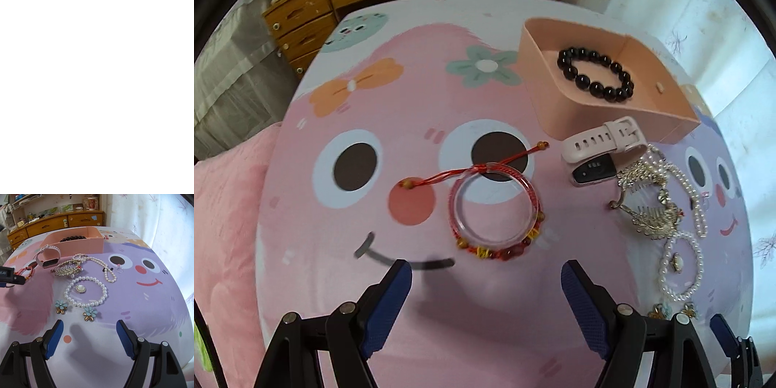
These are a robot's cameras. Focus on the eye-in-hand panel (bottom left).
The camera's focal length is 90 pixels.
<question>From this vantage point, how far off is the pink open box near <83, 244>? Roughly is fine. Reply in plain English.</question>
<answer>Approximately 21 cm.</answer>
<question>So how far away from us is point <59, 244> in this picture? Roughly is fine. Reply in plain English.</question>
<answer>I'd estimate 20 cm.</answer>
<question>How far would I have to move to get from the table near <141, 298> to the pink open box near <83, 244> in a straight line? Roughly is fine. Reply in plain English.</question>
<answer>Roughly 19 cm in a straight line.</answer>
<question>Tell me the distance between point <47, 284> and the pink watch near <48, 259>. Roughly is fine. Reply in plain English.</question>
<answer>It comes to 10 cm.</answer>
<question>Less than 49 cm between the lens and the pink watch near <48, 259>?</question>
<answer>Yep.</answer>
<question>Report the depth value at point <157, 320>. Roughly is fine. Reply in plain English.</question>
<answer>The depth is 14 cm.</answer>
